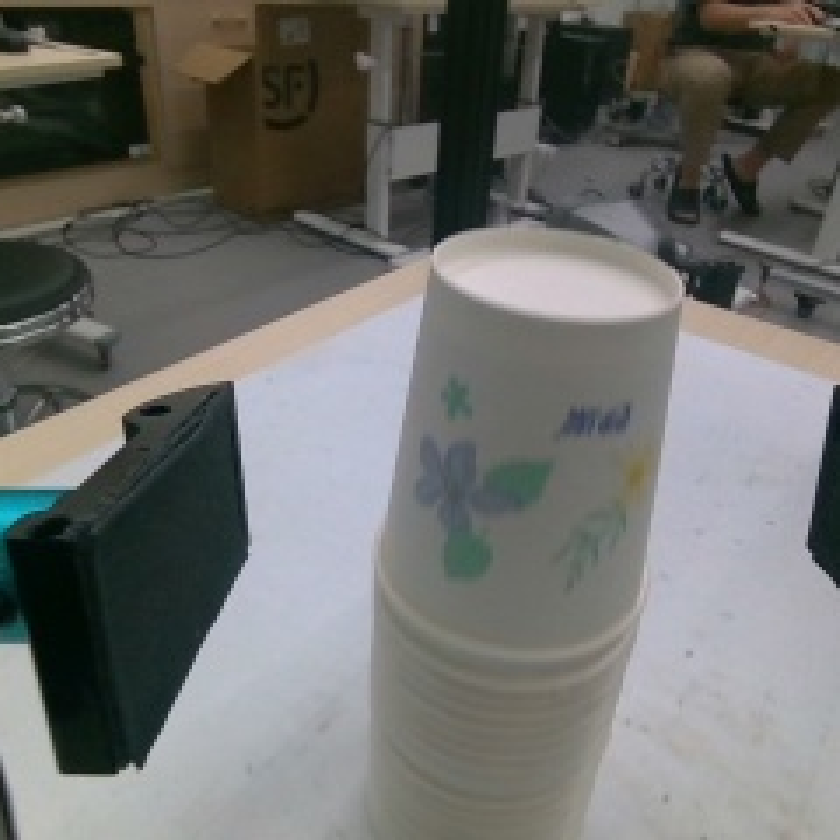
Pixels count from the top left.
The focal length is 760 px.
Guess the length of the paper cup @ (x=537, y=407). Answer in millimetres.

About 93 millimetres.

In this image, is the paper cup @ (x=537, y=407) narrower than 130 millimetres? Reply YES or NO.

YES.

From the camera, how far is the paper cup @ (x=537, y=407)? Answer in millimetres.

About 146 millimetres.

